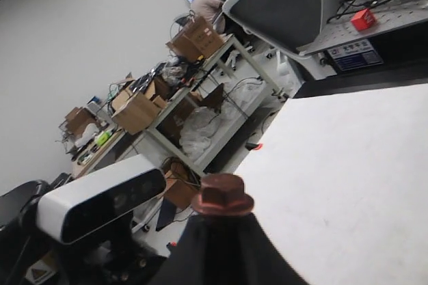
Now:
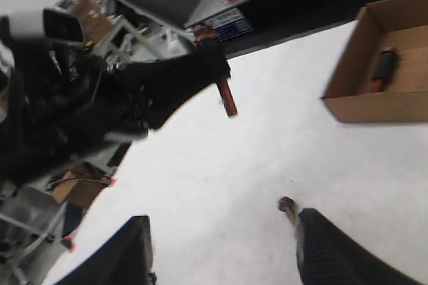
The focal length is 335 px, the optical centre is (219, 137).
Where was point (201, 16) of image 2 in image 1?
[324, 43]
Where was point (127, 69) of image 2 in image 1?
moved
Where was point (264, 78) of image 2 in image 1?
[396, 121]
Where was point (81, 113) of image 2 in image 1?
moved
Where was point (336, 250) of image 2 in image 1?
on the gripper
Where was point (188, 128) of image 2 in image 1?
[297, 161]
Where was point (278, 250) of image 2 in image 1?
out of view
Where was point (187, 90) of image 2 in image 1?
moved
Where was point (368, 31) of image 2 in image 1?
out of view
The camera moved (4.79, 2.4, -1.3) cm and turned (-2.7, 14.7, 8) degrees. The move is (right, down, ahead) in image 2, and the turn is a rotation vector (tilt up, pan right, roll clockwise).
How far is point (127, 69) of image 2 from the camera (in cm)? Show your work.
Match in image 1: it moved, so can't triangulate
Depth ~ 23.3 cm
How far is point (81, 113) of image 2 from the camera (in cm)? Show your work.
Match in image 1: it moved, so can't triangulate
Depth ~ 22.8 cm
